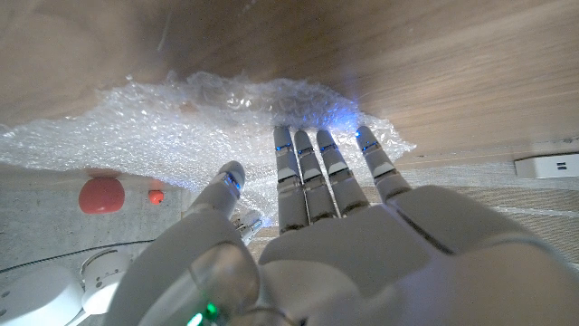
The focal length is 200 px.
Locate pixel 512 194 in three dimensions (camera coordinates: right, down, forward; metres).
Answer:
(0.584, 0.061, 0.517)

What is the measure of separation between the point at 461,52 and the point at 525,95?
7.9 centimetres

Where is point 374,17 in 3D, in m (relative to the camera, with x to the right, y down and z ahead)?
(0.028, -0.044, 0.064)

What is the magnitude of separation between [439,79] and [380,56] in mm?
41

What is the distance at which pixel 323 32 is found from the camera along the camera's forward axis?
0.225ft

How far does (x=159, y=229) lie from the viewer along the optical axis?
3.160ft

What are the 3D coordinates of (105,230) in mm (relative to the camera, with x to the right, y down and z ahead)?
(-702, 222, 786)

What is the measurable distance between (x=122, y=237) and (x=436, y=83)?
1.088 m

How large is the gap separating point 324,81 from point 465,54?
0.188ft

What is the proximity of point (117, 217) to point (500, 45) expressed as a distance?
109.6cm

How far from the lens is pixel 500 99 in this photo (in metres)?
0.122

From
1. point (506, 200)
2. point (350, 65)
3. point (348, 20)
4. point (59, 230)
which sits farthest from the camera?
point (59, 230)

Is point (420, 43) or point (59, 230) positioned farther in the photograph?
point (59, 230)

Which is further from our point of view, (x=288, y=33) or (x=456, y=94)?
(x=456, y=94)

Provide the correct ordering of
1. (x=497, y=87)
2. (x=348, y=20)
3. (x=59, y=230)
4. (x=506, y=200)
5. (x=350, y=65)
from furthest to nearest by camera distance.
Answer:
(x=59, y=230)
(x=506, y=200)
(x=497, y=87)
(x=350, y=65)
(x=348, y=20)

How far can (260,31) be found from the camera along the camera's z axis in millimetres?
67

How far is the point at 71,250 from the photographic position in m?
0.696

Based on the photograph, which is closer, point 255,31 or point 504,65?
point 255,31

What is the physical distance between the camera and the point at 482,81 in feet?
0.338

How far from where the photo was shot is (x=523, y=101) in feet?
0.416

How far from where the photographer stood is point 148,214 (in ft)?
3.049

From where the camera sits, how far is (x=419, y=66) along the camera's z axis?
8.9 centimetres

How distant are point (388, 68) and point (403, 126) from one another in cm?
8.4
